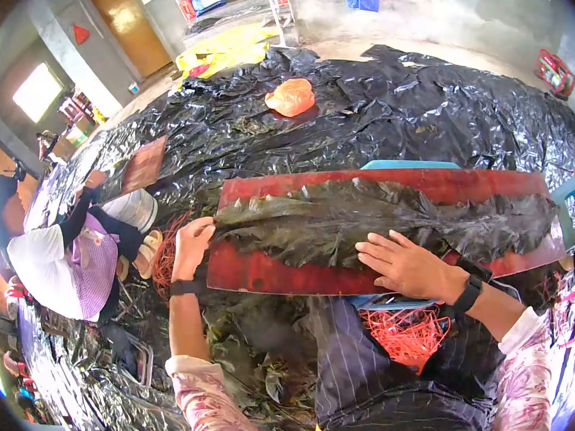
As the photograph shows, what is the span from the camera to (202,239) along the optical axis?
1.431 ft

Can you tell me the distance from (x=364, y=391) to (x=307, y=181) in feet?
1.534

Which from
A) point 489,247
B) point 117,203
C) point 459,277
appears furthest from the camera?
point 117,203

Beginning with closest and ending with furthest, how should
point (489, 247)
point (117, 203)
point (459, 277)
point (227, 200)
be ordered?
point (459, 277), point (489, 247), point (227, 200), point (117, 203)

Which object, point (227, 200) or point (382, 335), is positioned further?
point (382, 335)

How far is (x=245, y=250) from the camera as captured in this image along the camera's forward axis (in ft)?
1.414

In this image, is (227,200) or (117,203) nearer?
(227,200)

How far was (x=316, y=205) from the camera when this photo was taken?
0.437m

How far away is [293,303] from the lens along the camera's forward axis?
30.94 inches

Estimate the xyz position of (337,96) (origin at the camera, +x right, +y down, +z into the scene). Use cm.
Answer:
(28.6, -69.2, 115.8)

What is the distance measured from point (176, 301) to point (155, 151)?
72.9 cm

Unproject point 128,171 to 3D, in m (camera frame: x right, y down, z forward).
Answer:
(-0.708, -0.191, 0.803)

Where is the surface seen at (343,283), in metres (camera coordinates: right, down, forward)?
(0.095, 0.116, 0.365)

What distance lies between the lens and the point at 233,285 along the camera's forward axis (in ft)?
1.339

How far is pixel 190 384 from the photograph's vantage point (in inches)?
9.54

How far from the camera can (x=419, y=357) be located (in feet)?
1.910

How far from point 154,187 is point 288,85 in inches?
39.45

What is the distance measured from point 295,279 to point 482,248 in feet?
1.228

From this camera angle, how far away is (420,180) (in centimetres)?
40.7

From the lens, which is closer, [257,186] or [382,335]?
[257,186]

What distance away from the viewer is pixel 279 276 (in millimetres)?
398

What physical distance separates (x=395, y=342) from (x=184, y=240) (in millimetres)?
726

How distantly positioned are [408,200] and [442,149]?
816mm
